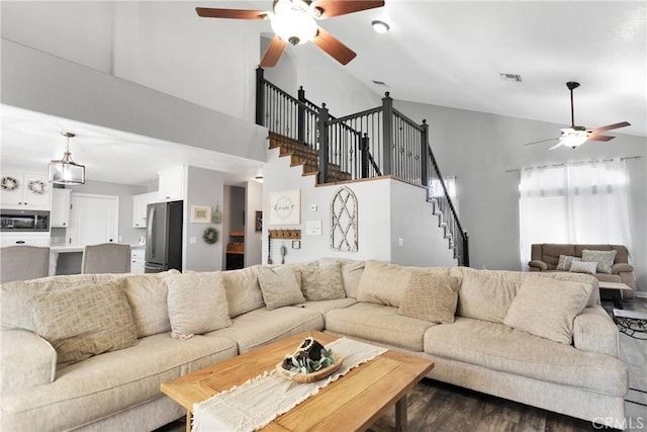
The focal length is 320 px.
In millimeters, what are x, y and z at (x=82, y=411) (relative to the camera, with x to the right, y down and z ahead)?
(-1186, 960, 1573)

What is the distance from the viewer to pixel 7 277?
2916 mm

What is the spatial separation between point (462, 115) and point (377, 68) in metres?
2.85

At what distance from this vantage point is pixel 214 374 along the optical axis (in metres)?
1.68

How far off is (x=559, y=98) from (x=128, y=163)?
6.97m

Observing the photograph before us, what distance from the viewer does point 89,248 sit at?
340cm

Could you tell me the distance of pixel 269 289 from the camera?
3.12m

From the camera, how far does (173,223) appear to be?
518 cm

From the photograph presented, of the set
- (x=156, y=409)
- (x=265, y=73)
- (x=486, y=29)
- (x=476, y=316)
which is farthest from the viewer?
(x=265, y=73)

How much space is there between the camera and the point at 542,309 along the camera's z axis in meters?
2.33

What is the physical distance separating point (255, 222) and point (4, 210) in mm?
4064

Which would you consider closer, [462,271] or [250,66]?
[462,271]

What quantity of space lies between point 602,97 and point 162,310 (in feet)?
20.3

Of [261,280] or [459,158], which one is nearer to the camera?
[261,280]

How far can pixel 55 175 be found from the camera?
3.68 metres

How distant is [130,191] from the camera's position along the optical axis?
7105 mm

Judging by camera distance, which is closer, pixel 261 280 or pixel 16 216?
pixel 261 280

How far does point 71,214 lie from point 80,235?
421mm

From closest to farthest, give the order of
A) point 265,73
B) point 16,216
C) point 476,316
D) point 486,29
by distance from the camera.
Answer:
point 476,316, point 486,29, point 16,216, point 265,73

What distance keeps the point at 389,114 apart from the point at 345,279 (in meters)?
2.20

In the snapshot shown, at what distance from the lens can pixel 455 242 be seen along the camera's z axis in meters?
6.30

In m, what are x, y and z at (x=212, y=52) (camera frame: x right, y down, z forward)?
(-1.64, -2.43, 4.75)

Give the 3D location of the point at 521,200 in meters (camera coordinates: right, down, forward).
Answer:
(4.34, -0.33, 7.02)
